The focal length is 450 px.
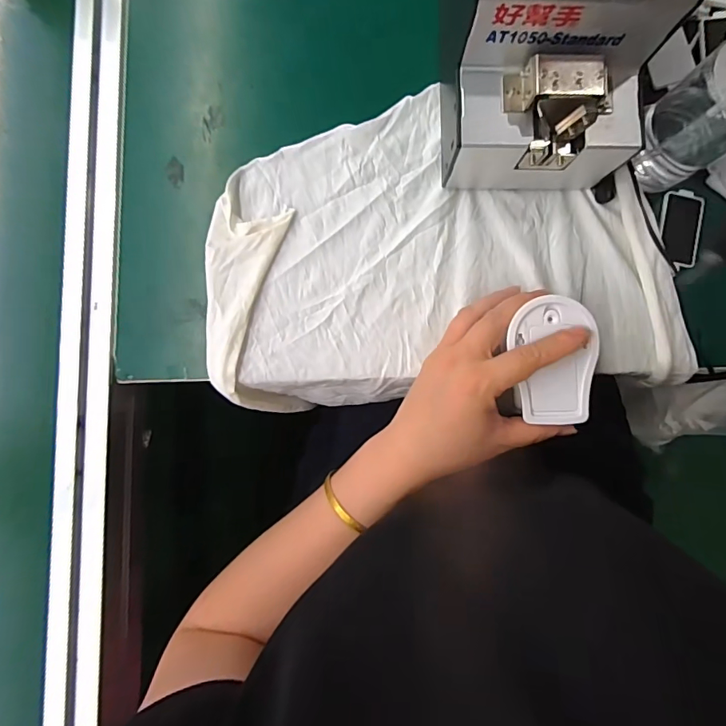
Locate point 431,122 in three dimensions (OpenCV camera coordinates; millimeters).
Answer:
(58, -205, 358)

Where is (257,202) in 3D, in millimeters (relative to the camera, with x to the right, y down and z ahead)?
(-86, -135, 367)

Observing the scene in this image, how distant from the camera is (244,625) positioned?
1.113 ft

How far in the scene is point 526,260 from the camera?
354mm

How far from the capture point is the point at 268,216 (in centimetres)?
36.6

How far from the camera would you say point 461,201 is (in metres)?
0.359

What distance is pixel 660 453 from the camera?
3.534ft

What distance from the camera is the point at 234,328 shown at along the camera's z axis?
35.9cm

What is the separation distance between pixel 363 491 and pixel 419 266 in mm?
177

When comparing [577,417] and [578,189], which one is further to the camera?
[578,189]

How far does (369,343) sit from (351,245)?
0.081 m

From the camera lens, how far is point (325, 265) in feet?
1.203

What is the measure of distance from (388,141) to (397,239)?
84 millimetres

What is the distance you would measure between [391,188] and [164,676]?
387mm

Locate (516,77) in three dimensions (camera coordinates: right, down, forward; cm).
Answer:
(10.2, -19.0, 27.3)

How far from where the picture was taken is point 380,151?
1.184 feet

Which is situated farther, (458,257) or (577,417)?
(458,257)

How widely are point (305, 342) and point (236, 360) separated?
5.4 centimetres

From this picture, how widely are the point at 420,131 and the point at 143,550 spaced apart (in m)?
0.432

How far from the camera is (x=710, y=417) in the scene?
84.6cm
